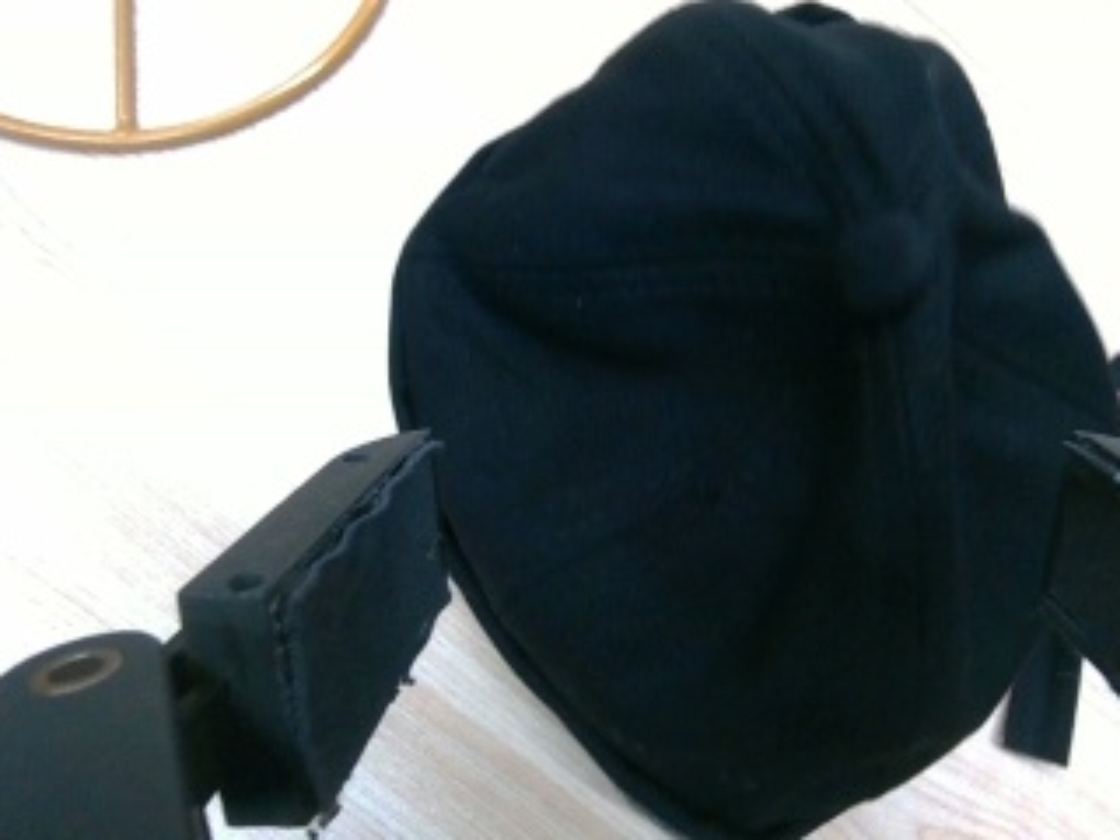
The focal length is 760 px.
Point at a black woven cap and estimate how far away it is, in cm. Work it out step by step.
Position in the image: (747, 358)
Edges: (588, 87), (930, 760)
Size in pixels = sqrt((930 - 588)^2 + (760 - 87)^2) = 755 px
True size: about 14.5 cm
Distance = focal length * true size / size in pixels = 760 * 14.5 / 755 = 14.6 cm
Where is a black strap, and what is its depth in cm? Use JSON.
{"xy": [1048, 684], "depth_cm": 21.9}
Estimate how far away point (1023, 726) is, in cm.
21.7
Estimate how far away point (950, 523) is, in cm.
12.4
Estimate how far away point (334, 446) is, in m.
0.21
